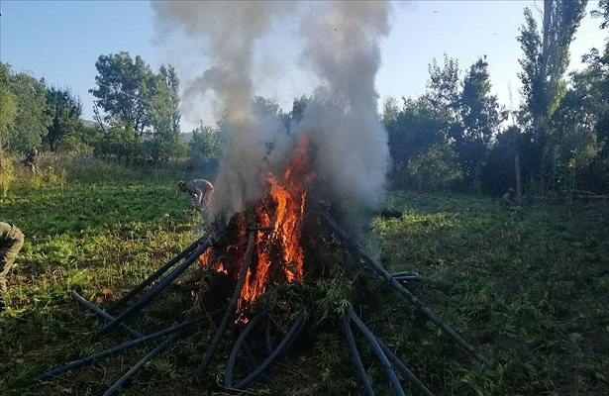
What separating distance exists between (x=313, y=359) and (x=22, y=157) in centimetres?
2365

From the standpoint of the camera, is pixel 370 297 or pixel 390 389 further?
pixel 370 297

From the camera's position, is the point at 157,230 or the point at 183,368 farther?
the point at 157,230

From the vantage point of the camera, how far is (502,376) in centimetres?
461

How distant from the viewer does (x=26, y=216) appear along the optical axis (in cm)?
1205

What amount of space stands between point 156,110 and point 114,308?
32122mm

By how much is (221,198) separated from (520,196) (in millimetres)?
18407

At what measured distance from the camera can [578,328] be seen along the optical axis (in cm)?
580

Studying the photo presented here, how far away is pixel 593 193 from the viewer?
17.2 m

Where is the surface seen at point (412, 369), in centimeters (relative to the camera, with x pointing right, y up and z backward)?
(121, -193, -472)

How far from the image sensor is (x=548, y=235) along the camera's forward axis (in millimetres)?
11398

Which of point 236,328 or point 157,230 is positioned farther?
point 157,230

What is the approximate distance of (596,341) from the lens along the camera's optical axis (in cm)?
550

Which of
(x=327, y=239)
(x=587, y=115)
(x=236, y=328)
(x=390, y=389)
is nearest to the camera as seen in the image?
(x=390, y=389)

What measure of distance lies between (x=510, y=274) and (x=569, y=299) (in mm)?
1239

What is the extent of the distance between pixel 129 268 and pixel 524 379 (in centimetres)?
657

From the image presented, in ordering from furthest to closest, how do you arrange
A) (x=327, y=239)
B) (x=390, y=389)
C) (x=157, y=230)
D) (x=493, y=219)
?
(x=493, y=219) > (x=157, y=230) > (x=327, y=239) > (x=390, y=389)

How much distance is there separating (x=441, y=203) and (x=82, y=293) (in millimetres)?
16374

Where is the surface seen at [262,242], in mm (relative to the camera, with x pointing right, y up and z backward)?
(-564, -597, -5703)

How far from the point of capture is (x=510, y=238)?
11.1 metres

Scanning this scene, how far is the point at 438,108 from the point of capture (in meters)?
30.2

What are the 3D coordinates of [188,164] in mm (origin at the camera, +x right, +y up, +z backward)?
(-8005, 2292, -29078)

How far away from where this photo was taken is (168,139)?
28719mm
